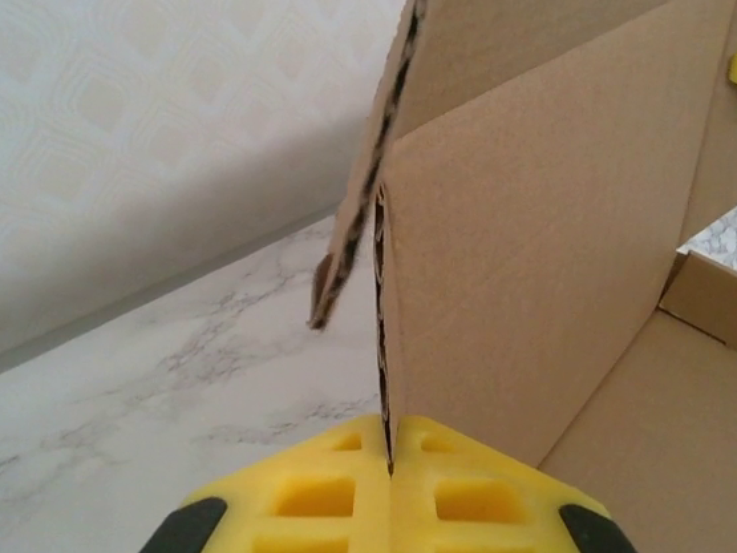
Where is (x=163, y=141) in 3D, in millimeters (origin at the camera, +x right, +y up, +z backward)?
(-128, 84, -330)

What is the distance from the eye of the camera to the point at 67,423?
282 mm

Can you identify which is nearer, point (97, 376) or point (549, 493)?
point (549, 493)

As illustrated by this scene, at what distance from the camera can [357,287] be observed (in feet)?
1.214

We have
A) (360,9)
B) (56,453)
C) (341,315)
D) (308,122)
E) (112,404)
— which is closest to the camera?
(56,453)

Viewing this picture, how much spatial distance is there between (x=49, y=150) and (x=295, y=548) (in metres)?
0.300

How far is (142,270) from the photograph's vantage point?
37.1cm

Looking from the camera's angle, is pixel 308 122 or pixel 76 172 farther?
pixel 308 122

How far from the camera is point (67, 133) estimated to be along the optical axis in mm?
289

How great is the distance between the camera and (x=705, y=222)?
32.1 centimetres

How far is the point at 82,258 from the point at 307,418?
0.590 ft

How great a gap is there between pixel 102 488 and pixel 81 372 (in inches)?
3.09

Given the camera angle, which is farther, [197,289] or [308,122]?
[308,122]

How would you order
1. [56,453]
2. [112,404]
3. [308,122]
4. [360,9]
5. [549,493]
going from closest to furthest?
[549,493] < [56,453] < [112,404] < [360,9] < [308,122]

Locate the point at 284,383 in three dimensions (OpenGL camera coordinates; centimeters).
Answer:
(-4.9, -6.3, -30.7)

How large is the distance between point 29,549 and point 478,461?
0.251 metres

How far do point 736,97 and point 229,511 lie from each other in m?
0.323

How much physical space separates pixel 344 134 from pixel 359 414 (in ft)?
0.785

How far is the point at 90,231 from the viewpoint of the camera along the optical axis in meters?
0.331

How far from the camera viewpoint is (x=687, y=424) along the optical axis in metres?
0.281

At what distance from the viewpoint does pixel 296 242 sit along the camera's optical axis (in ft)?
1.327

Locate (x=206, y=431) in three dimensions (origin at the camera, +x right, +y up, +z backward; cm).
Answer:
(-8.7, -8.3, -28.1)

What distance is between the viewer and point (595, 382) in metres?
0.282
